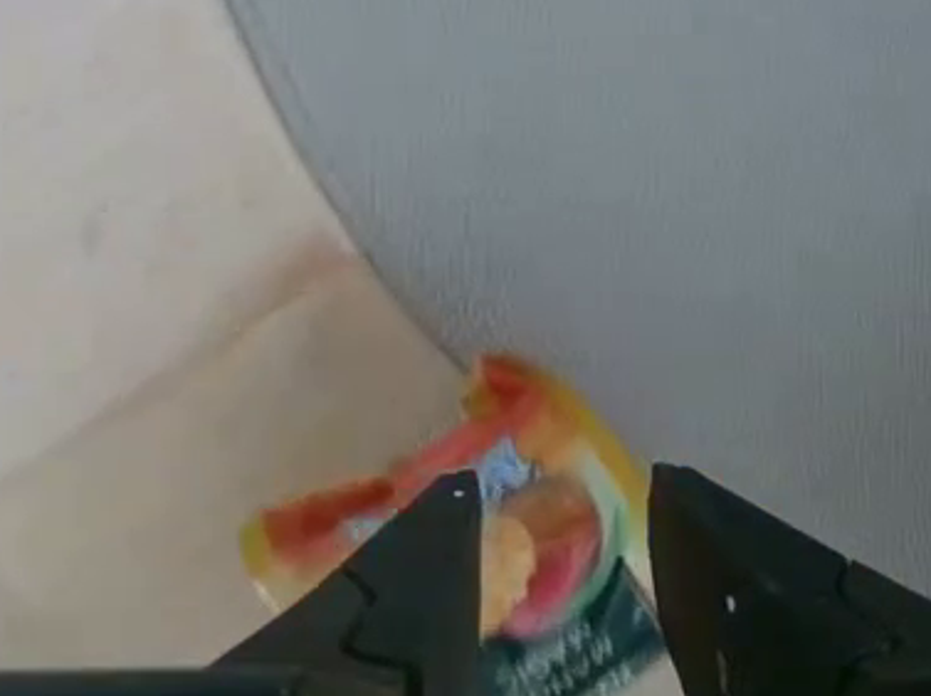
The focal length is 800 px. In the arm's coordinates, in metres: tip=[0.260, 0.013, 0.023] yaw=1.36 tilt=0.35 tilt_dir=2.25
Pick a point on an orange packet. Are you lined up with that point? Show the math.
Orange packet: at (514, 563)
Spot straight below the gripper: (509, 449)
Error right in the image ≈ 0.000 m
Error up in the image ≈ -0.019 m
Image right, in the arm's axes = (cos(yaw), sin(yaw)) = (cos(1.36), sin(1.36)) = (0.209, 0.978)
Image up, in the arm's axes = (-sin(yaw), cos(yaw)) = (-0.978, 0.209)
Move = error right × image right + error up × image up = 0.000 × (0.209, 0.978) + (-0.019) × (-0.978, 0.209) = (0.019, -0.004) m
New position = tip + move = (0.260, 0.013) + (0.019, -0.004) = (0.279, 0.009) m
Distance to move = √(0.019² + (-0.004)²) = 0.019 m
Lined up (within 0.02 m)? 0.019 < 0.02, so yes
